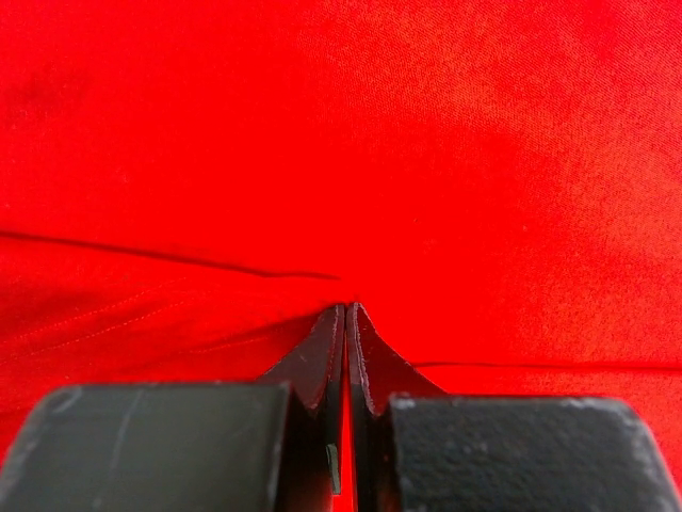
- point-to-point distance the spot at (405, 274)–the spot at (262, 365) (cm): 6
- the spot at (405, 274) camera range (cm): 15
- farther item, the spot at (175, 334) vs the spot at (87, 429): spot at (175, 334)
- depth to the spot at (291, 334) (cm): 15
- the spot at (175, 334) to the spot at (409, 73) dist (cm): 12
